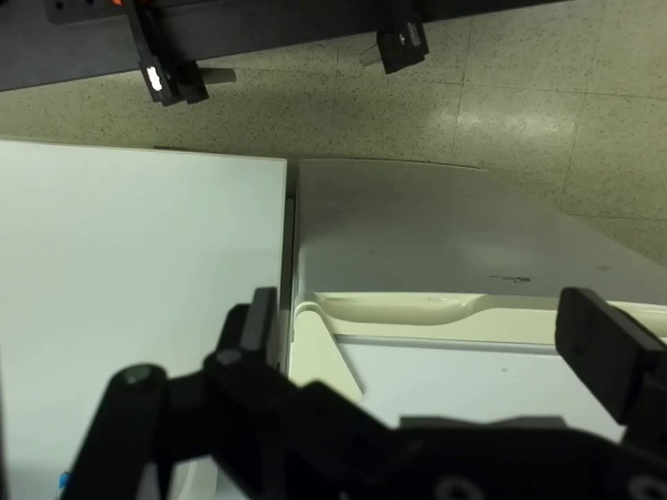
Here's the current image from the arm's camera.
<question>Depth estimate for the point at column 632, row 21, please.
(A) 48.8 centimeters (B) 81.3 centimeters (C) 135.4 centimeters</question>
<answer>(C)</answer>
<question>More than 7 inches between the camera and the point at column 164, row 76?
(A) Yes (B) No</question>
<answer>(A)</answer>
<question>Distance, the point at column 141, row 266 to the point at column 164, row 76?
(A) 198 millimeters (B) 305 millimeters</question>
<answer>(B)</answer>
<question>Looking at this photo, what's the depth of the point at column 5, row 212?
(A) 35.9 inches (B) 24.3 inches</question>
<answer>(B)</answer>
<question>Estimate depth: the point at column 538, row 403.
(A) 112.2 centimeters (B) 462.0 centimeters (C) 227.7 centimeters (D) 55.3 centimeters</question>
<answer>(D)</answer>
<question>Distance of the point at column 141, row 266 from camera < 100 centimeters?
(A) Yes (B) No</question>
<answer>(A)</answer>
